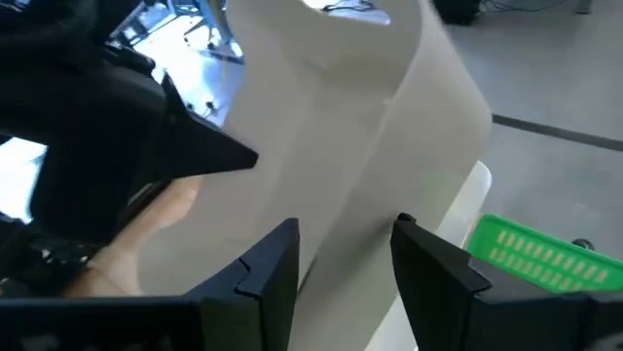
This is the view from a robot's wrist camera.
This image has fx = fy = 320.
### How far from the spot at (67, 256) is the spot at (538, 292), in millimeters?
roughly 712 mm

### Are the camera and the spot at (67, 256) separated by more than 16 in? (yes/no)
Yes.

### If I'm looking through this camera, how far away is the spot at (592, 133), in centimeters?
The spot at (592, 133) sits about 167 cm away.

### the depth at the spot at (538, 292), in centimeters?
Somewhere near 6 cm.

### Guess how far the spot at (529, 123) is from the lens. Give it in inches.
Depth: 70 in.

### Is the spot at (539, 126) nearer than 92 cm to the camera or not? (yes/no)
No.

